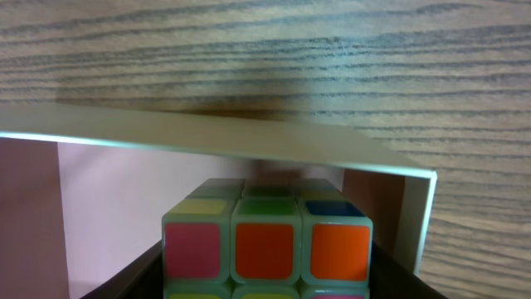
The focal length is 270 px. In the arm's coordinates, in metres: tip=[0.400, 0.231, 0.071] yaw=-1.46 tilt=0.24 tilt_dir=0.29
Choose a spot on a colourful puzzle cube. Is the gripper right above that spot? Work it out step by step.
Colourful puzzle cube: at (266, 231)
Spot straight below the gripper: (262, 247)
Gap right in the image ≈ 0.003 m
Gap up in the image ≈ 0.019 m
Image right, in the arm's axes = (cos(yaw), sin(yaw)) = (cos(-1.46), sin(-1.46)) = (0.111, -0.994)
Image up, in the arm's axes = (-sin(yaw), cos(yaw)) = (0.994, 0.111)
Move = gap right × image right + gap up × image up = 0.003 × (0.111, -0.994) + 0.019 × (0.994, 0.111) = (0.019, -0.001) m
Goal = tip + move = (0.400, 0.231) + (0.019, -0.001) = (0.419, 0.230) m
Length of the move = √(0.019² + (-0.001)²) = 0.019 m
Lined up (within 0.02 m)? 0.019 < 0.02, so yes
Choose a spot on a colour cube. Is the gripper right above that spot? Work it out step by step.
Colour cube: at (336, 225)
Spot straight below the gripper: (262, 247)
Gap right in the image ≈ 0.020 m
Gap up in the image ≈ 0.020 m
Image right, in the arm's axes = (cos(yaw), sin(yaw)) = (cos(-1.46), sin(-1.46)) = (0.111, -0.994)
Image up, in the arm's axes = (-sin(yaw), cos(yaw)) = (0.994, 0.111)
Move = gap right × image right + gap up × image up = 0.020 × (0.111, -0.994) + 0.020 × (0.994, 0.111) = (0.022, -0.018) m
Goal = tip + move = (0.400, 0.231) + (0.022, -0.018) = (0.422, 0.213) m
Length of the move = √(0.022² + (-0.018)²) = 0.028 m
Lined up (within 0.02 m)? 0.028 ≥ 0.02, so no
